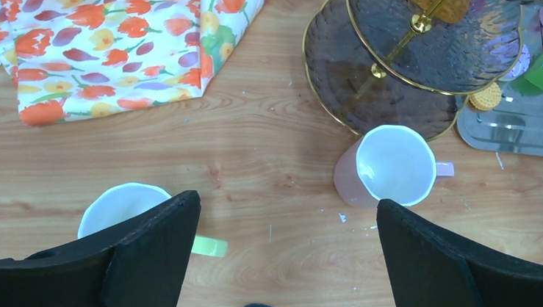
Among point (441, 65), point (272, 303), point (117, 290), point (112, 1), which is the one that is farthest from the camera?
point (112, 1)

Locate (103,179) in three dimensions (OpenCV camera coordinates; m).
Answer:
(-0.197, 0.031, 0.381)

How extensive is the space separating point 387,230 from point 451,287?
5.2 cm

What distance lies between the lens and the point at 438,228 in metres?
0.099

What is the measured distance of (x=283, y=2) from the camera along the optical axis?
0.463 metres

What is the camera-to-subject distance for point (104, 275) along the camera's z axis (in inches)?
2.99

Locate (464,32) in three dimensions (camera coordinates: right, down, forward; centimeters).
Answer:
(20.8, -13.0, 33.2)

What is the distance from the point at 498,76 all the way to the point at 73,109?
44.8cm

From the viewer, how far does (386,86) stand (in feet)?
1.457

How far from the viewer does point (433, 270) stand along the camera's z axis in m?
0.087

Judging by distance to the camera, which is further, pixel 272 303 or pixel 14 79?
pixel 14 79

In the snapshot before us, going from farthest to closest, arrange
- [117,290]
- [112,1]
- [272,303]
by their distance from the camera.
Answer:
1. [112,1]
2. [272,303]
3. [117,290]

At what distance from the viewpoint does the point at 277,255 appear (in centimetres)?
37.8

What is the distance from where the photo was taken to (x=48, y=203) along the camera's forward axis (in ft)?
1.211

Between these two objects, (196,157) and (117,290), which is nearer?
(117,290)

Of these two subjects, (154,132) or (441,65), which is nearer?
(441,65)

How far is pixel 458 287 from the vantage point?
0.240 feet

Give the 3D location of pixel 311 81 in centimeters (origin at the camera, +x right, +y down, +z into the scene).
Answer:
(5.2, -9.2, 40.6)

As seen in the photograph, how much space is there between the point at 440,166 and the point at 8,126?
488mm

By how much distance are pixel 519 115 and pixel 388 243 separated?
1.563ft

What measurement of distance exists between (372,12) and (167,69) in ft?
0.843

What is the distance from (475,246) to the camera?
0.277 ft

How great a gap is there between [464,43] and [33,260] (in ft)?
1.276
